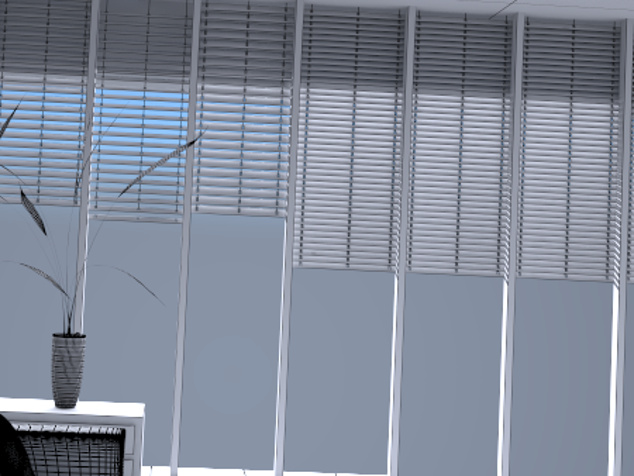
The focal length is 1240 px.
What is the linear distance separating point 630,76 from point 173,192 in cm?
305

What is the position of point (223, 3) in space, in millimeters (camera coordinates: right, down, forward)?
(-618, -1551, 8111)

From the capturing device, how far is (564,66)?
824 centimetres

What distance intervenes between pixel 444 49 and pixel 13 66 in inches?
110

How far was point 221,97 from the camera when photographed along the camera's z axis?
7.96 meters

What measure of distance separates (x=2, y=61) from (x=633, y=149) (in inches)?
163

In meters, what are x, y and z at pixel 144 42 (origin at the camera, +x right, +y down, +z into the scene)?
(-1.11, -1.26, 7.89)

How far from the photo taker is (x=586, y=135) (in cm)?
826

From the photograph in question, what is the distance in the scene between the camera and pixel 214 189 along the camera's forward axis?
7.97m

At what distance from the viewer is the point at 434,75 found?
8.11 m

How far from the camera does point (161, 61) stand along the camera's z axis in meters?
7.93

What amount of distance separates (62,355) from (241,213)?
1.48 m

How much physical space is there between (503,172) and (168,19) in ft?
7.95

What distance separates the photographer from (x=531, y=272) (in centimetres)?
819

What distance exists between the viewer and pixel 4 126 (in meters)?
7.25

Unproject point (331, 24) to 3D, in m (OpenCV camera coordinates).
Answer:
(0.10, -1.39, 8.05)

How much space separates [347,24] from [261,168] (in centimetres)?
110

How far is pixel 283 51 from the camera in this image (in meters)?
8.01
